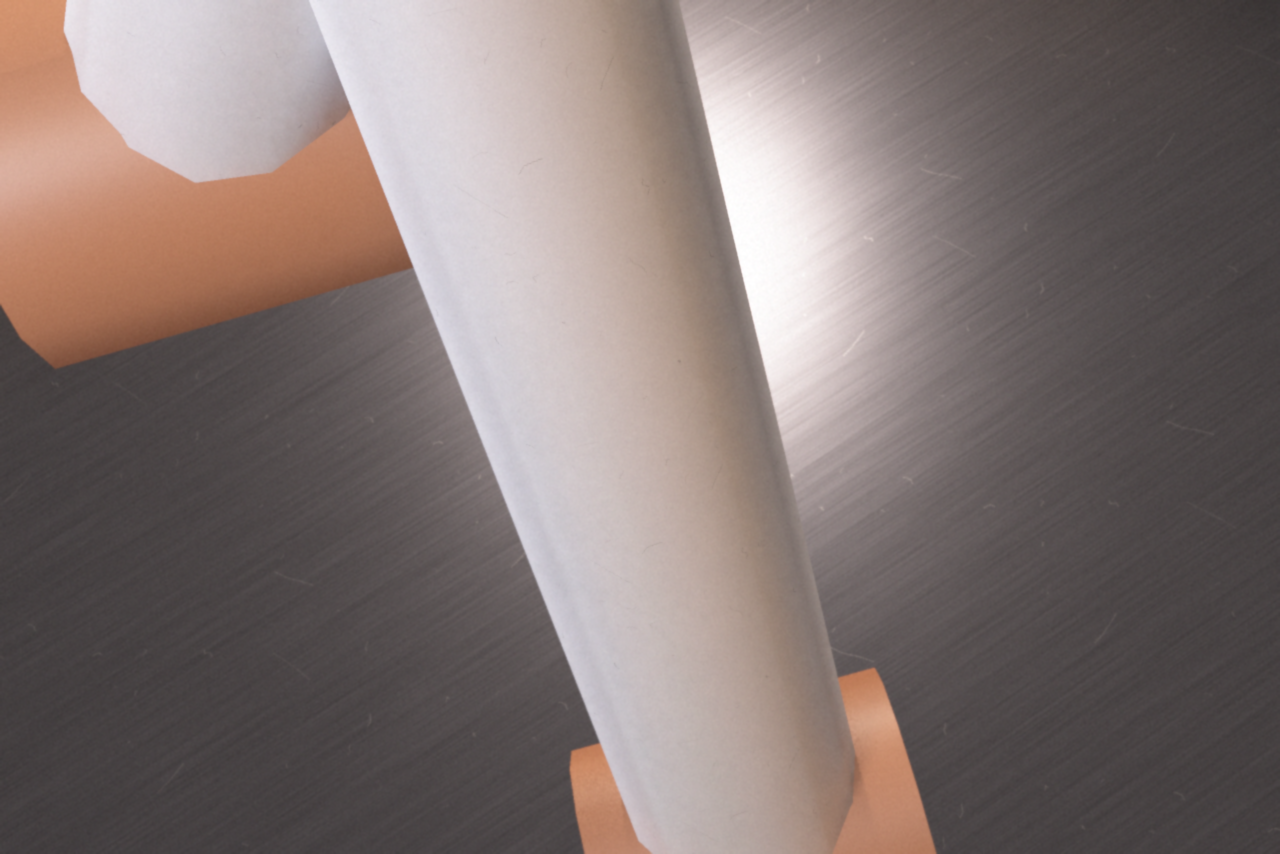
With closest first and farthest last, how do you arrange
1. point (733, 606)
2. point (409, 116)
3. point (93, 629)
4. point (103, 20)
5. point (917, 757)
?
point (409, 116) → point (103, 20) → point (733, 606) → point (917, 757) → point (93, 629)

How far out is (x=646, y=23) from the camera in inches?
16.96

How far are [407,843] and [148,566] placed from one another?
0.210 metres

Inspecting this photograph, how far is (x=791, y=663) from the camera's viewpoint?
585 millimetres

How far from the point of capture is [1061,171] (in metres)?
1.063

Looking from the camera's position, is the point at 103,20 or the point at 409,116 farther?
the point at 103,20

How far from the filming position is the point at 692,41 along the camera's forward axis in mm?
1152

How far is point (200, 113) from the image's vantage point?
46.6 centimetres

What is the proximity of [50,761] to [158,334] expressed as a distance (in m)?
0.518

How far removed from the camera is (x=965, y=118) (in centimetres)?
109.2

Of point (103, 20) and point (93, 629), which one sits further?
point (93, 629)

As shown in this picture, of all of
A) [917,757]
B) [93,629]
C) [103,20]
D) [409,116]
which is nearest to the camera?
[409,116]

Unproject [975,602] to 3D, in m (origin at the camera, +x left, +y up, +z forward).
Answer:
(-0.154, -0.081, 0.946)

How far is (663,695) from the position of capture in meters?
0.571

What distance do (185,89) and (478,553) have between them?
56.1 centimetres

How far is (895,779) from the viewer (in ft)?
2.156

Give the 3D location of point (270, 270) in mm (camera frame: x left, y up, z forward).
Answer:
(91, 39, 508)

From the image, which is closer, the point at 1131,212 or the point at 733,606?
the point at 733,606

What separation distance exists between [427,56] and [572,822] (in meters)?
0.569

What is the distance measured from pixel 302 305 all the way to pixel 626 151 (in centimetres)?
68.4

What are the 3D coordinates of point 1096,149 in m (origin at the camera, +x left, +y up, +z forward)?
(-0.237, 0.144, 1.067)

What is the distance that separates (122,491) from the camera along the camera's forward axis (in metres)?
1.058

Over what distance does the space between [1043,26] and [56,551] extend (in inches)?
23.26
